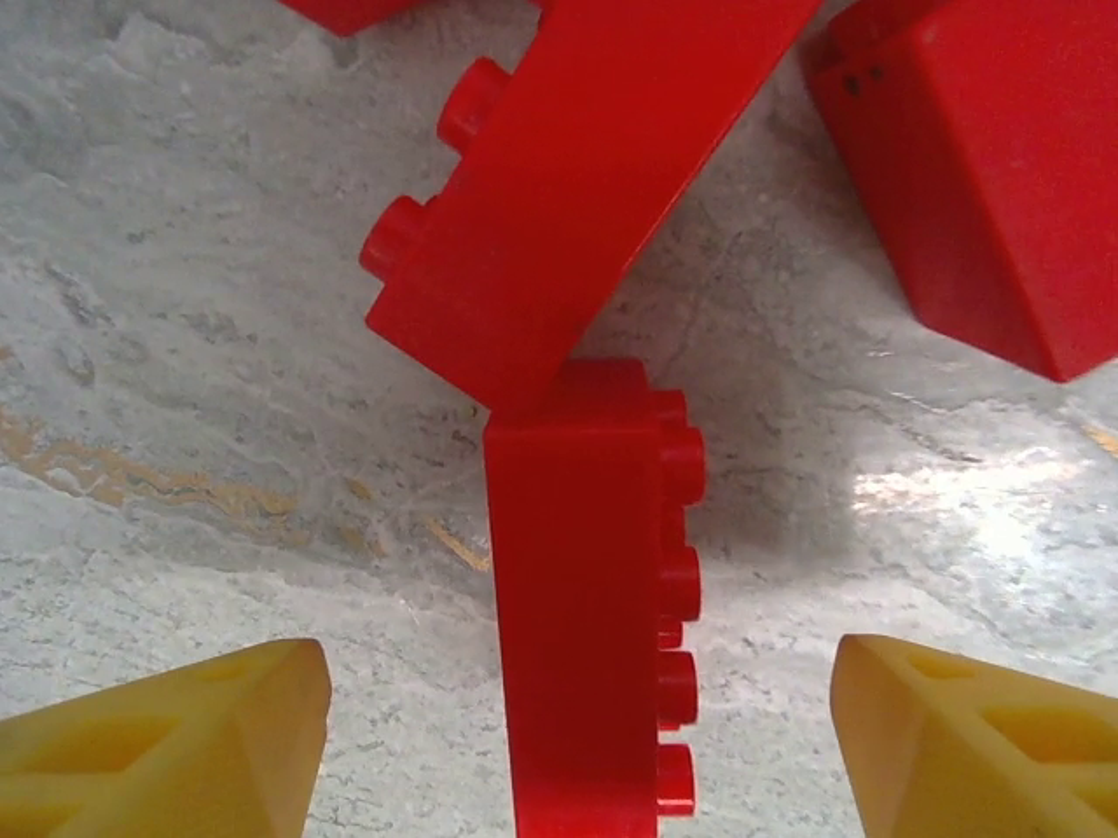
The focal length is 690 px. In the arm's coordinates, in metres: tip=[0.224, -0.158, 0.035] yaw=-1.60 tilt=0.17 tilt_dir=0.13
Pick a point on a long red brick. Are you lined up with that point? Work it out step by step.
Long red brick: at (586, 611)
Spot straight below the gripper: (577, 677)
Offset right in the picture ≈ 0.002 m
Offset up in the picture ≈ 0.016 m
Picture right, in the arm's axes = (cos(yaw), sin(yaw)) = (cos(-1.60), sin(-1.60)) = (-0.029, -1.000)
Picture up, in the arm's axes = (-sin(yaw), cos(yaw)) = (1.000, -0.029)
Move = offset right × picture right + offset up × picture up = 0.002 × (-0.029, -1.000) + 0.016 × (1.000, -0.029) = (0.016, -0.002) m
Target = tip + move = (0.224, -0.158) + (0.016, -0.002) = (0.240, -0.160) m
Distance to move = √(0.016² + (-0.002)²) = 0.016 m
Lined up (within 0.02 m)? 0.016 < 0.02, so yes
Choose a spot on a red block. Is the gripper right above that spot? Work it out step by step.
Red block: at (987, 166)
Spot straight below the gripper: (577, 677)
Offset right in the picture ≈ 0.039 m
Offset up in the picture ≈ 0.064 m
Picture right, in the arm's axes = (cos(yaw), sin(yaw)) = (cos(-1.60), sin(-1.60)) = (-0.029, -1.000)
Picture up, in the arm's axes = (-sin(yaw), cos(yaw)) = (1.000, -0.029)
Move = offset right × picture right + offset up × picture up = 0.039 × (-0.029, -1.000) + 0.064 × (1.000, -0.029) = (0.063, -0.041) m
Target = tip + move = (0.224, -0.158) + (0.063, -0.041) = (0.287, -0.199) m
Distance to move = √(0.063² + (-0.041)²) = 0.075 m
Lined up (within 0.02 m)? 0.075 ≥ 0.02, so no
